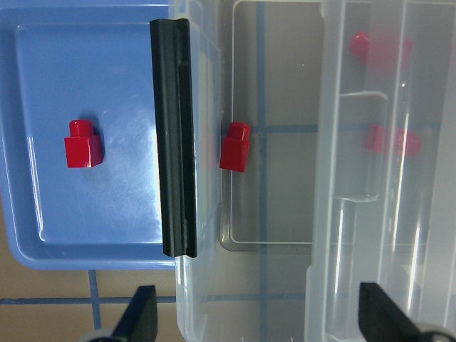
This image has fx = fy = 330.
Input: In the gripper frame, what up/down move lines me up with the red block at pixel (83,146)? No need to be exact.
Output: The up/down move of the end effector in its own frame that lines it up with the red block at pixel (83,146) is 6 centimeters up.
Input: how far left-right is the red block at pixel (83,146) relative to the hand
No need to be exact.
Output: Roughly 19 centimeters left for the red block at pixel (83,146).
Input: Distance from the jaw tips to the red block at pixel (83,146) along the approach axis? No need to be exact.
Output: Something like 24 centimeters.
